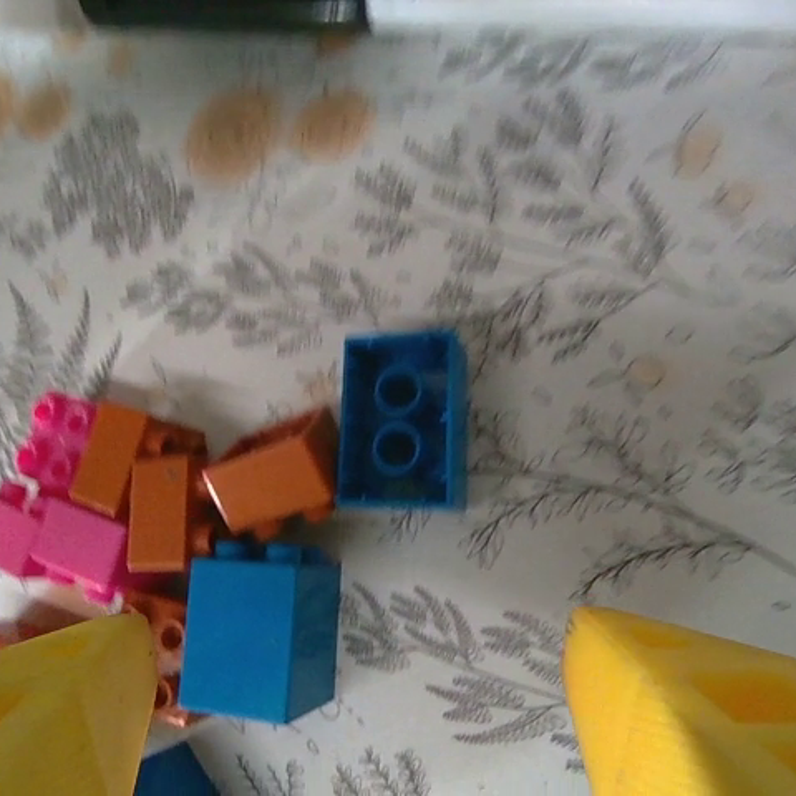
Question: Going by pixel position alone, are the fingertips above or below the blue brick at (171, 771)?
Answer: Above.

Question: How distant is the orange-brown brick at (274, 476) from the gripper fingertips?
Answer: 3.2 in.

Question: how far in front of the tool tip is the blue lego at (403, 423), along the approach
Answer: 3.4 in.

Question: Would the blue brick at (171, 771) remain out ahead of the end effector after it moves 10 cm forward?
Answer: Nope.

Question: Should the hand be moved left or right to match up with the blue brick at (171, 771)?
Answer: Left.

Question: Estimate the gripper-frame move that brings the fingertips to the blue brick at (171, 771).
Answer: Left: 2.1 in, down: 4.1 in and forward: 2.1 in.

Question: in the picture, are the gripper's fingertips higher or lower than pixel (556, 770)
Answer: Higher.

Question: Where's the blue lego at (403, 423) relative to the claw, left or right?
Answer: Right.

